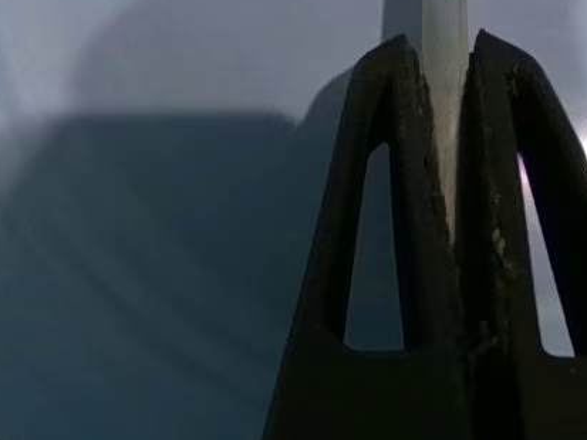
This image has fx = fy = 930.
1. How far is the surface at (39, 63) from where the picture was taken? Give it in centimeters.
13.4
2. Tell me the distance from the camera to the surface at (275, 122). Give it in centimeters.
13.3
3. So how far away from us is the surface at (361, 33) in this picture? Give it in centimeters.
13.2
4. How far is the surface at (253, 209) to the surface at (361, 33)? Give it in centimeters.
3.0
